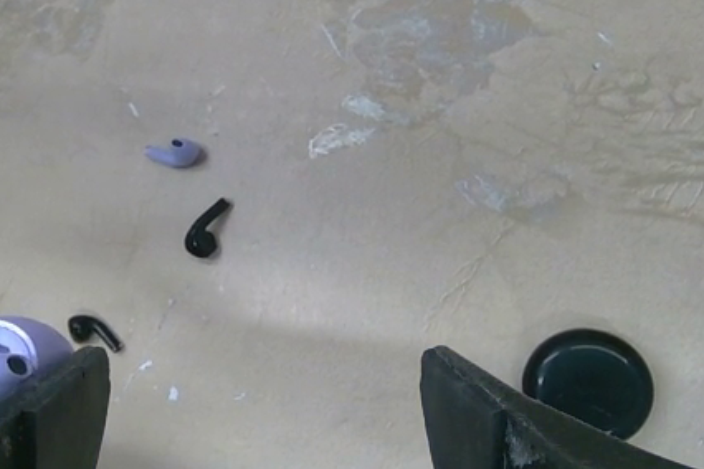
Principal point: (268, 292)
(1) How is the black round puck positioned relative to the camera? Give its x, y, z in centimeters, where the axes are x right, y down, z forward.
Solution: (12.7, 3.3, 25.9)
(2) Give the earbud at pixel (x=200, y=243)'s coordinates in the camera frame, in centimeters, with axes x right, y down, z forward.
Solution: (-3.4, -2.5, 32.8)
